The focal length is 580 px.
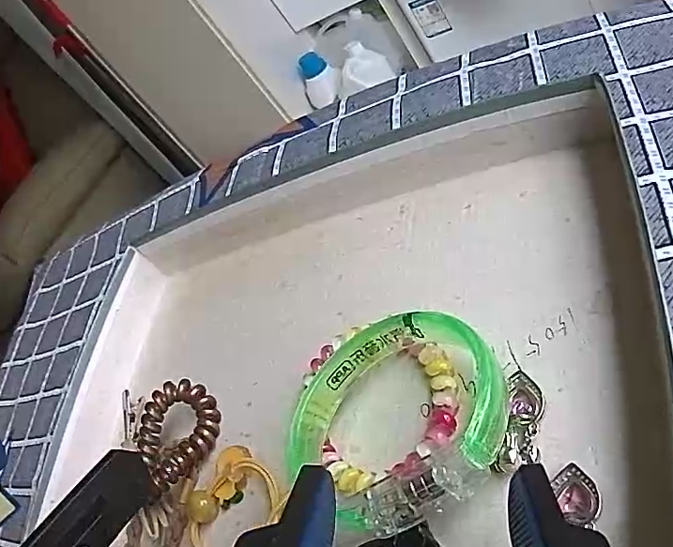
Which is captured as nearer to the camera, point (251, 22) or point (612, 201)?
point (612, 201)

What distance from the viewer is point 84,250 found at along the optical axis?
49.6 centimetres

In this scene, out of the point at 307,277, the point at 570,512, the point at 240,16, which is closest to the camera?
the point at 570,512

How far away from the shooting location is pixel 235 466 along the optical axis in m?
0.222

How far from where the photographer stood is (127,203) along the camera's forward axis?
4.299ft

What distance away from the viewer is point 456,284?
225mm

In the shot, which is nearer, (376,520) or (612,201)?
(376,520)

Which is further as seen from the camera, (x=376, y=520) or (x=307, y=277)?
(x=307, y=277)

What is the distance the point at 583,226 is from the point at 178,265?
0.798 ft

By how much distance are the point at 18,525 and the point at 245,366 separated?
8.66 inches

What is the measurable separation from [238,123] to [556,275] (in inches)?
42.79

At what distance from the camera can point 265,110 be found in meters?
1.188

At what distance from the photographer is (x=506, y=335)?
0.197 metres

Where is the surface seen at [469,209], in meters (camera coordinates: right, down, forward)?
(0.057, -0.028, 0.247)

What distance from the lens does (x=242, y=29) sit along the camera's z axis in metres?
1.155

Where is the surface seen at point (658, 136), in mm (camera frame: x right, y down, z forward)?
(136, -63, 217)

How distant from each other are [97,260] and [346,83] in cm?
91.3

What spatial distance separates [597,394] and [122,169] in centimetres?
133.2

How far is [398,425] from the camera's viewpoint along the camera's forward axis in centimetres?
19.9

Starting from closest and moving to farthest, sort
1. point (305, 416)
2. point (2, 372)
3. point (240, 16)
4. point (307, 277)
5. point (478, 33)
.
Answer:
point (305, 416)
point (307, 277)
point (2, 372)
point (240, 16)
point (478, 33)

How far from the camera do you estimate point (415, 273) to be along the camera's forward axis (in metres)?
0.242

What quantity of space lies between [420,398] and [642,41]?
21.9 cm

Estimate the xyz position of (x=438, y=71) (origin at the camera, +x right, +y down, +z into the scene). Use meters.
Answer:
(0.059, -0.123, 0.332)
